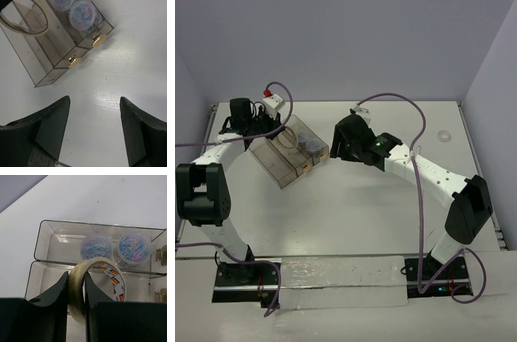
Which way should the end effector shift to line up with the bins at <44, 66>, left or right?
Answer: left
